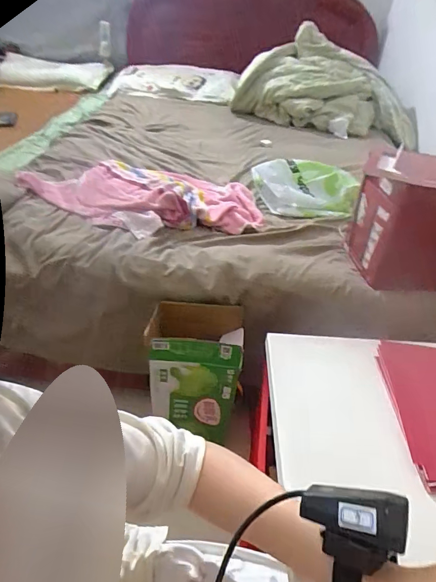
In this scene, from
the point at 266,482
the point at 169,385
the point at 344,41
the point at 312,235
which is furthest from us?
the point at 344,41

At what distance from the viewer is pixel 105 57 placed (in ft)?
7.141

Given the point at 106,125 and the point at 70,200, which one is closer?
the point at 70,200

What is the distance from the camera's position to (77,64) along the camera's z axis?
2.205 metres

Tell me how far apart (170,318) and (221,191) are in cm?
49.2

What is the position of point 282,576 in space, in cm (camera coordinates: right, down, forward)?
(6.7, 29.2, 38.3)

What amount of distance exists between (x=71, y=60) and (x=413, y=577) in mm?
2798

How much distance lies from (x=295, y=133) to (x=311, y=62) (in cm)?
37.6

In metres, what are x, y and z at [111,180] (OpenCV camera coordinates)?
(-0.304, -0.313, 1.063)

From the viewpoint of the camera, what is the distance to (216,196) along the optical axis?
42.98 inches

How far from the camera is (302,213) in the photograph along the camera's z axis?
3.556 feet

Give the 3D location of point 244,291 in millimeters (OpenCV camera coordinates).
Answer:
(56, 2, 789)

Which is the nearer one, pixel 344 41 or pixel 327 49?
pixel 327 49

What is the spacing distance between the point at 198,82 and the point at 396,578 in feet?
7.281

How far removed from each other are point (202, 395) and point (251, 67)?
158.6cm

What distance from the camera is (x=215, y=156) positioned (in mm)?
1406

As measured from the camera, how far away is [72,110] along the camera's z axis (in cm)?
180.3

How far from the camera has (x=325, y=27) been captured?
2.156 m

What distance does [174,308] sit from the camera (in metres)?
0.792

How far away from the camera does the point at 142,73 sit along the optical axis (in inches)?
80.66

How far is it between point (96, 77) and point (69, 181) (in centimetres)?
145.9

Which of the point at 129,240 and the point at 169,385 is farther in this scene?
the point at 129,240

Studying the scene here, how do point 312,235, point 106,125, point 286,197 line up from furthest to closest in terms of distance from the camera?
point 106,125 > point 286,197 > point 312,235
